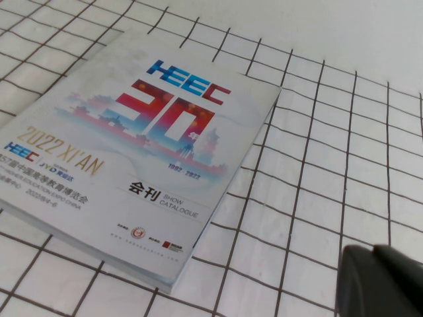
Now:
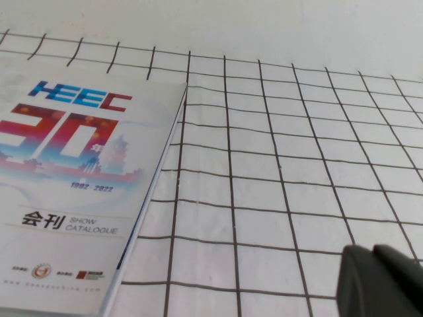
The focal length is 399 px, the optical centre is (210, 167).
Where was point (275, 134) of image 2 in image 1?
[350, 155]
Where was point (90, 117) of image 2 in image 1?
[193, 105]
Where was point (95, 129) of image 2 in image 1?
[195, 117]
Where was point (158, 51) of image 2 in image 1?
[262, 45]
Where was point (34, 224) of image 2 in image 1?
[137, 192]
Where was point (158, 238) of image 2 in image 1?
[226, 227]
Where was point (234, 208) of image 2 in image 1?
[294, 218]
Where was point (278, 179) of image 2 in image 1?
[340, 201]
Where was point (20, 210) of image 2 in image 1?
[128, 178]
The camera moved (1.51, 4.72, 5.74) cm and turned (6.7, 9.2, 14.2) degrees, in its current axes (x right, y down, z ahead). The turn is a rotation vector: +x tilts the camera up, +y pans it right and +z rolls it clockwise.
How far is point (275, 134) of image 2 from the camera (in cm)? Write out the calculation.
In image 1: (350, 155)
Lens distortion: small
With the camera's turn undone = (350, 155) rotated by (-6.7, -9.2, -14.2) degrees = (281, 176)
Shift in y = 176 - 134 = 42 px
Pixels from centre = 176 - 167 = 9 px
Depth = (focal length * move down - pixels from centre * move ahead) / shift = (399 * 4.72 - 9 * 5.74) / 42 = (1883.28 - 51.66) / 42 = 1831.62 / 42 = 43.6 cm
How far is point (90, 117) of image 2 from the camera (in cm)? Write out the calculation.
In image 1: (193, 105)
Lens distortion: small
With the camera's turn undone = (193, 105) rotated by (-6.7, -9.2, -14.2) degrees = (120, 165)
Shift in y = 165 - 117 = 48 px
Pixels from centre = 165 - 167 = -2 px
Depth = (focal length * move down - pixels from centre * move ahead) / shift = (399 * 4.72 - (-2) * 5.74) / 48 = (1883.28 - (-11.48)) / 48 = 1894.76 / 48 = 39.5 cm
